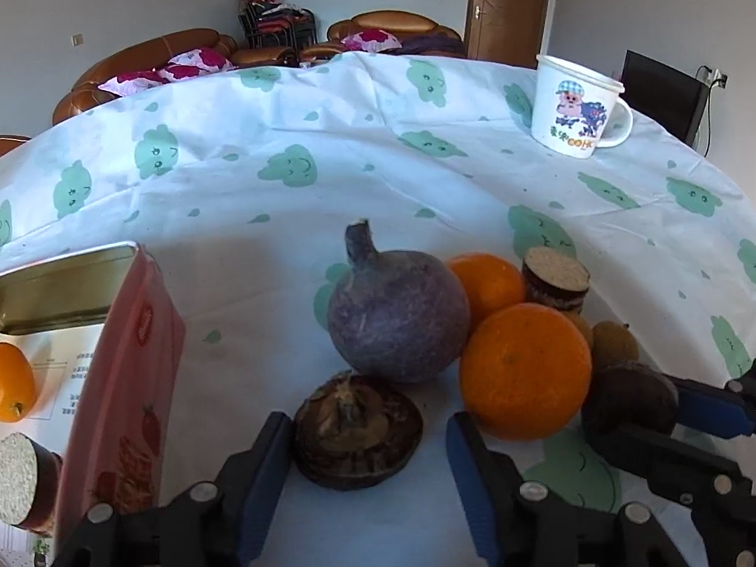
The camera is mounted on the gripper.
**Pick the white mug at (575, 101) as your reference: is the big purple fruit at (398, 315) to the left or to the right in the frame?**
left

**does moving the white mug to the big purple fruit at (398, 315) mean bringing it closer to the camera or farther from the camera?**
closer

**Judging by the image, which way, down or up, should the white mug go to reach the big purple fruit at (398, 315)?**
down

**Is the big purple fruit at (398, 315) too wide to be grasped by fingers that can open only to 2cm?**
yes

